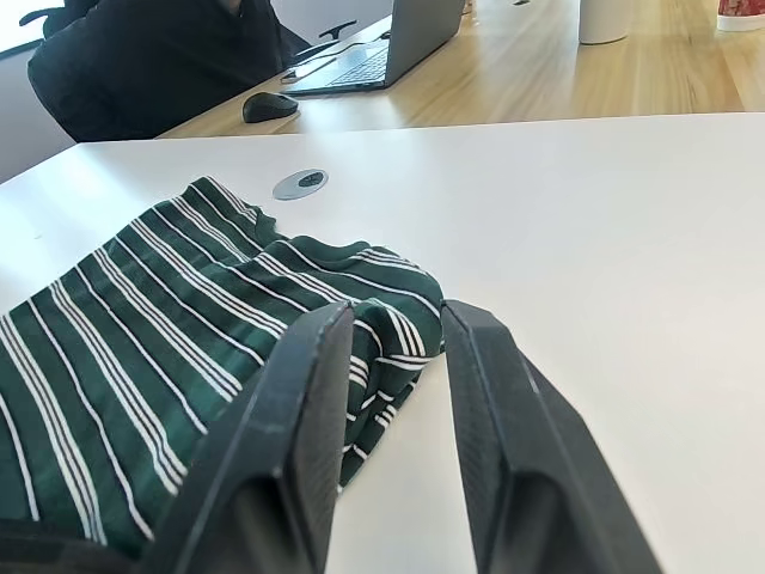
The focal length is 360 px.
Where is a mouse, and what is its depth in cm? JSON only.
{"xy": [269, 109], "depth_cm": 59.6}
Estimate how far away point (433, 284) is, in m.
0.20
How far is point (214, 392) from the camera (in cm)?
18.9
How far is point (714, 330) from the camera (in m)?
0.16
